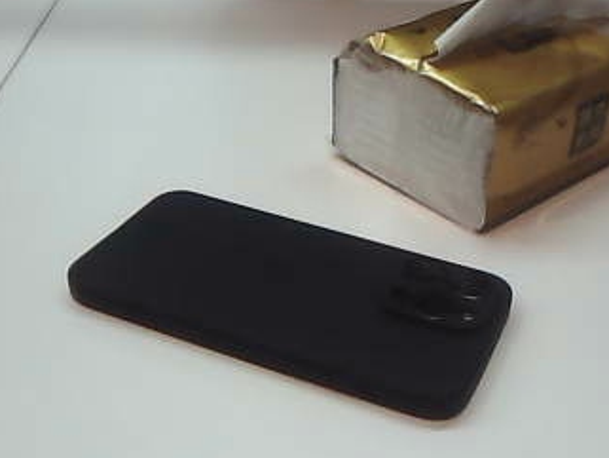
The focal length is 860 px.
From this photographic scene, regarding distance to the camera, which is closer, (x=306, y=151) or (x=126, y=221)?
(x=126, y=221)

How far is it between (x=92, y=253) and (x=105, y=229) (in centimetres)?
3.5

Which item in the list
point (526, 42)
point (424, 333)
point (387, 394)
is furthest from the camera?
point (526, 42)

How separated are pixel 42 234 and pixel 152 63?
18.6 cm

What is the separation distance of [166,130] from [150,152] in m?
0.03

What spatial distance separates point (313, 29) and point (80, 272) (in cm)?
30.4

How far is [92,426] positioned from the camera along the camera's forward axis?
0.921 feet

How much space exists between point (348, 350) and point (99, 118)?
0.764 feet

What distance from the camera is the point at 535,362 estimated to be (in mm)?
306

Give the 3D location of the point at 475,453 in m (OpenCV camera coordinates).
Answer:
(0.055, 0.072, 0.270)

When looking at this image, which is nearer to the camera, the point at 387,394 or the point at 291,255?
the point at 387,394

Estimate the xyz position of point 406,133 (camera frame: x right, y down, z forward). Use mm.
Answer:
(46, -42, 386)

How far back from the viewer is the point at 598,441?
27.4 cm

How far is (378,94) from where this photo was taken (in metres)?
0.39

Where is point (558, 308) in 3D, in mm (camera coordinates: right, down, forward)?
(100, 31, 332)

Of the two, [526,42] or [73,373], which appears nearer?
[73,373]

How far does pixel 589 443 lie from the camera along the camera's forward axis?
27.3cm

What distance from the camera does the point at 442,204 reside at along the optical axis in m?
0.38

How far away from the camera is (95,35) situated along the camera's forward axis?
1.860 feet

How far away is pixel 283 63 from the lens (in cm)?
53.2

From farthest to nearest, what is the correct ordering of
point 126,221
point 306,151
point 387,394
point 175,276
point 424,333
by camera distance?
point 306,151
point 126,221
point 175,276
point 424,333
point 387,394

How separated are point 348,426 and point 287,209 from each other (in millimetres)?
137

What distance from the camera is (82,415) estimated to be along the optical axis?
0.28 meters
